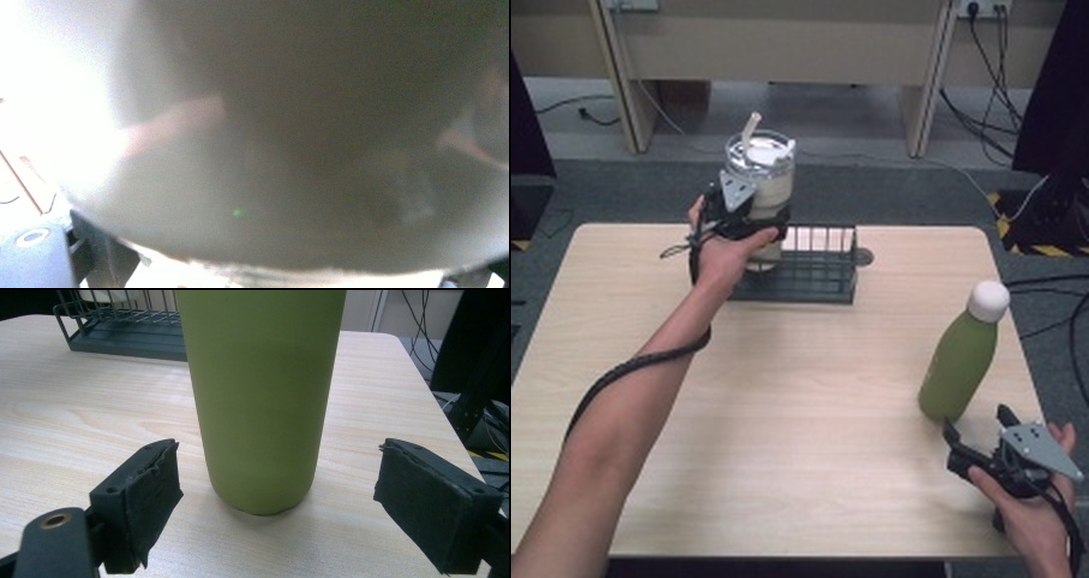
How much distance separates the camera from the point at x=14, y=170 in inches? Answer: 45.9 inches
distance camera the point at x=27, y=184
Measure in inches. Answer: 47.9 inches
dist the point at x=27, y=184 to the point at x=14, y=170 in inches? Answer: 3.3 inches
Report the depth value at the point at x=16, y=180. Measure in inches. Answer: 46.7 inches
